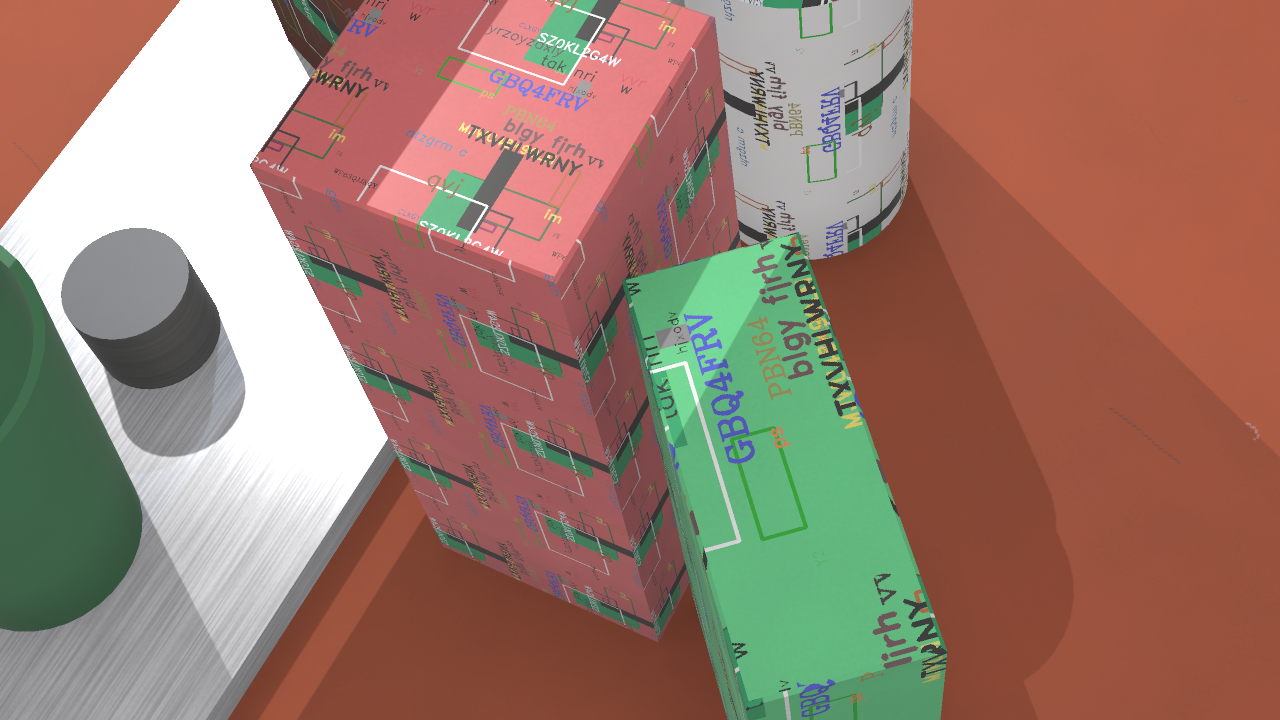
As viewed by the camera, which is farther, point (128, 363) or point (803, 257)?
point (128, 363)

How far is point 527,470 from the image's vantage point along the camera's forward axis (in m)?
0.46

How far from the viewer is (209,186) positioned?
610mm

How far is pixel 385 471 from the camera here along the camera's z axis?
0.56 meters

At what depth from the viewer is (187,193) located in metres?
0.61

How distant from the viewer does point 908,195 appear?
59.3 centimetres

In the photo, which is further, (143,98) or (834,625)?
(143,98)

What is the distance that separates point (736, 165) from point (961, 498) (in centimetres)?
11.8

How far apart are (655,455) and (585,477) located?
0.03 m

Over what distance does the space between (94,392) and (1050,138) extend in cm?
31.3

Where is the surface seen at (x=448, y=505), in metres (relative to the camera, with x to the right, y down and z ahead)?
(-0.053, 0.040, 0.513)

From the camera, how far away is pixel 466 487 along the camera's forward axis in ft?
1.61

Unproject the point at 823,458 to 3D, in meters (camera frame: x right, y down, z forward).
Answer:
(0.035, 0.019, 0.356)

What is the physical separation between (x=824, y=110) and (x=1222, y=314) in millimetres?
145

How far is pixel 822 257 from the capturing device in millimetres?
578

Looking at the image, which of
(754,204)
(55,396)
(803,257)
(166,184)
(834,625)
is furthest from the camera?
(166,184)

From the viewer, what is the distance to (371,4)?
1.296 ft
